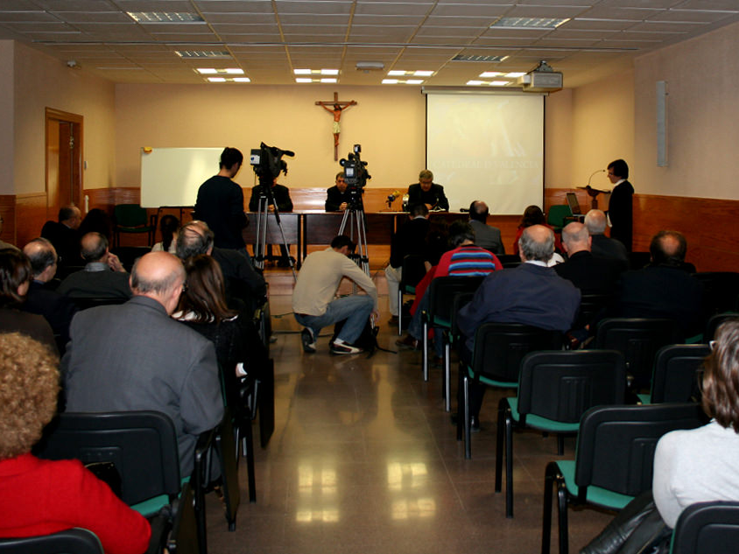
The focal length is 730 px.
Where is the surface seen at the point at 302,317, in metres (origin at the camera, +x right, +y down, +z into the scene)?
(-0.58, 0.35, 6.36)

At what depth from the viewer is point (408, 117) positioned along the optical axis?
43.3 feet

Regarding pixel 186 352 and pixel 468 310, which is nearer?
pixel 186 352

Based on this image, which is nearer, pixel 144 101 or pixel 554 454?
pixel 554 454

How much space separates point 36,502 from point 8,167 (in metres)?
8.52

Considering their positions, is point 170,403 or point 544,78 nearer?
point 170,403

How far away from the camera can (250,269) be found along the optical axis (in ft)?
16.6

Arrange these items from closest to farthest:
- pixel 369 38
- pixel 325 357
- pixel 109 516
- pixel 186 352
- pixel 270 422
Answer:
pixel 109 516 → pixel 186 352 → pixel 270 422 → pixel 325 357 → pixel 369 38

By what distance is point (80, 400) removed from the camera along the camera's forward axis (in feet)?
7.70

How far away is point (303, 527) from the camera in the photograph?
3.15m

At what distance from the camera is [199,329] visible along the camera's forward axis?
124 inches

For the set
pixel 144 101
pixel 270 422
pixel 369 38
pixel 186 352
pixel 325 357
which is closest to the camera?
pixel 186 352

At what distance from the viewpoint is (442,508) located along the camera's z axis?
10.9ft

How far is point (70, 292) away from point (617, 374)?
305 centimetres

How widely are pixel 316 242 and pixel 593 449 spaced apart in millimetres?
7547

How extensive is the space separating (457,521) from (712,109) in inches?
270

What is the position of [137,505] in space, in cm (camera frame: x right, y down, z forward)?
(-74, 73, 231)

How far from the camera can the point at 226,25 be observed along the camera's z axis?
25.4ft

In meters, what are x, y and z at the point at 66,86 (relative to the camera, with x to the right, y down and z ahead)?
(-4.39, -2.76, 10.48)

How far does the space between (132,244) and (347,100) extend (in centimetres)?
457

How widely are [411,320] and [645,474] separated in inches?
151

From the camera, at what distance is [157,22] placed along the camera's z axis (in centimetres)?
757

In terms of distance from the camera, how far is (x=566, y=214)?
12.4 metres
